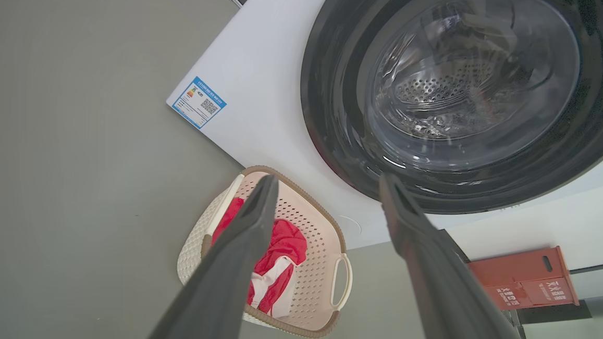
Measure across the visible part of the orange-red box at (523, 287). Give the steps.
Actual size ≈ 33.2 cm
Edge pixels: (517, 253), (527, 308)
Apparent size = √((527 − 517)² + (308 − 253)²) = 56 px
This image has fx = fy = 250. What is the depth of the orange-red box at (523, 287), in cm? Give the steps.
Depth = focal length × actual size / apparent size = 250 × 33.2 / 56 = 148.2 cm
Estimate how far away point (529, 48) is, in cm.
35.6
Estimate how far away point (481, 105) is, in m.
0.44
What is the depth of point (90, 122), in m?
0.42
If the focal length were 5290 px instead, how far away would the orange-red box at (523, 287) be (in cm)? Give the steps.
Depth = focal length × actual size / apparent size = 5290 × 33.2 / 56 = 3136.2 cm
